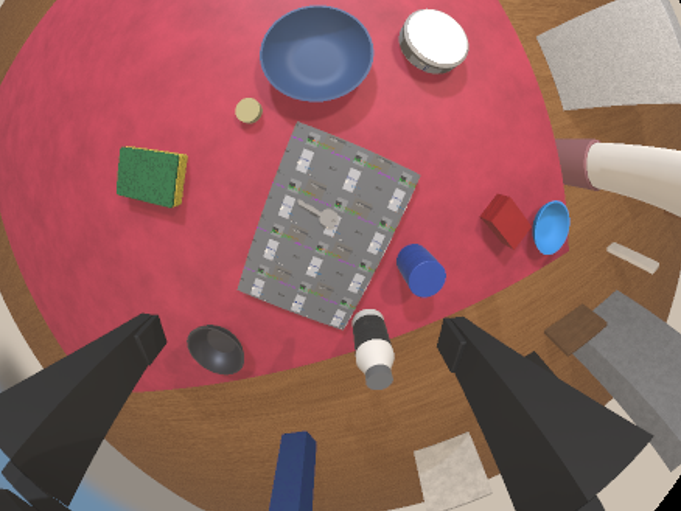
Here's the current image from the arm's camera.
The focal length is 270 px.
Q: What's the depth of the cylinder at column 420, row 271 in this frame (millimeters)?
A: Around 290 mm.
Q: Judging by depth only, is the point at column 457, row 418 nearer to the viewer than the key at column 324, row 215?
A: nope
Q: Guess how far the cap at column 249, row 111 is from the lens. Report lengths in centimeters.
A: 26.9 cm or so.
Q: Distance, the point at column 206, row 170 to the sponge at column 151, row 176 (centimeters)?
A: Looks like 7.7 cm.
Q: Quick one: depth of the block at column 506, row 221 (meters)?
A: 0.306 m from the camera.
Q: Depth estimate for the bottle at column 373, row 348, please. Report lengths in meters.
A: I'd say 0.297 m.
